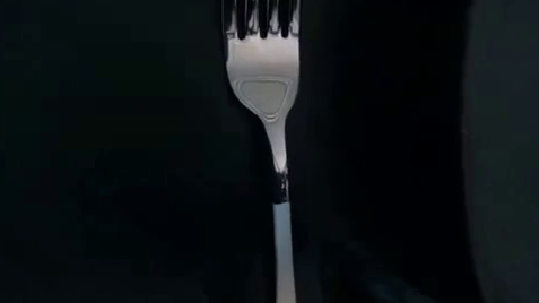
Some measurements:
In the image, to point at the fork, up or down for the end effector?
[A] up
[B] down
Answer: [A] up
